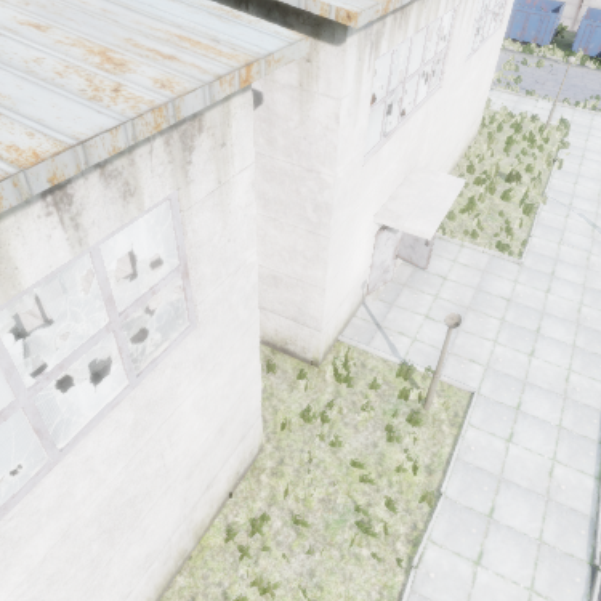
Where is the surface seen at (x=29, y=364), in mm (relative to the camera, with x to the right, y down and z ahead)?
(-6267, 1501, 12592)

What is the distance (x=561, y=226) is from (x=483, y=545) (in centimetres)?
1282

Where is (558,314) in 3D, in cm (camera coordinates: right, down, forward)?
(766, 42, 1454)

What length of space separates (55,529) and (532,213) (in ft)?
57.9

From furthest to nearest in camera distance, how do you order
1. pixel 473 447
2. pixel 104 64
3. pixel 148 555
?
pixel 473 447 > pixel 148 555 > pixel 104 64

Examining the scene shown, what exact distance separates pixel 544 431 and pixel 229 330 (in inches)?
322

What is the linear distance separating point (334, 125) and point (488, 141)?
642 inches

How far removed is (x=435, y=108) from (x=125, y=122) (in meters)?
12.2

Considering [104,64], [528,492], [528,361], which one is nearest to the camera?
[104,64]

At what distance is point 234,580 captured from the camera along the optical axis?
9164mm

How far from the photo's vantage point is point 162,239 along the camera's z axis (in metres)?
8.17

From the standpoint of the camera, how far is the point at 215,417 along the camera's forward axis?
833cm

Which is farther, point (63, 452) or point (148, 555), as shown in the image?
point (148, 555)

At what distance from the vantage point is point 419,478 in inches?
419

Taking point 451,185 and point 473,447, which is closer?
point 473,447

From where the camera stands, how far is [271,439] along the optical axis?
11.3 meters

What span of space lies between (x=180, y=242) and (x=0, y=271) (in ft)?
7.12

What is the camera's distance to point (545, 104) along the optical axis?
1062 inches

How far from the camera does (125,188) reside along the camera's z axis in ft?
15.8

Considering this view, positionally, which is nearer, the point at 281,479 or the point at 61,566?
the point at 61,566

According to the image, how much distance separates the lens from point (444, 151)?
58.4 ft

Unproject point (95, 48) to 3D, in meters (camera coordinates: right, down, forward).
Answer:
(-1.83, -2.28, 4.84)

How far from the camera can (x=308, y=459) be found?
429 inches
